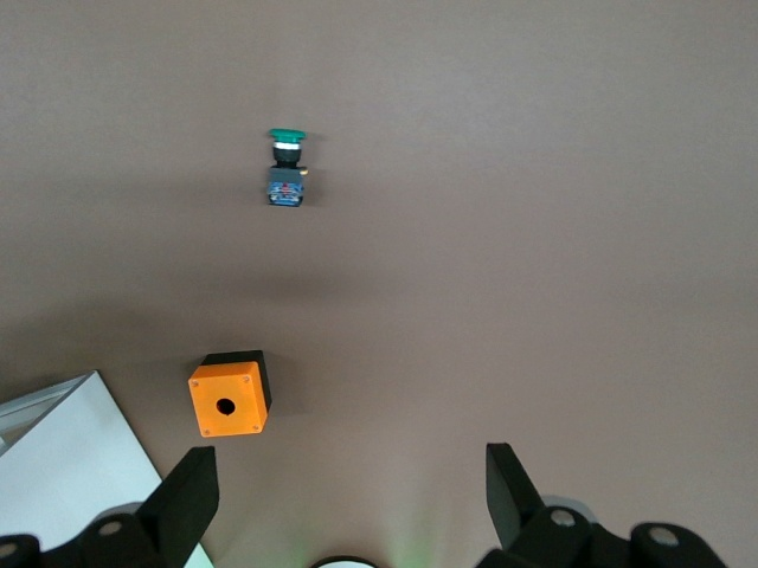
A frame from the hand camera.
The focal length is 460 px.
jaw tips to the orange box @ <226, 399> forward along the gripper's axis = 36 cm
the orange box @ <226, 399> lateral offset from jaws = Left by 17 cm
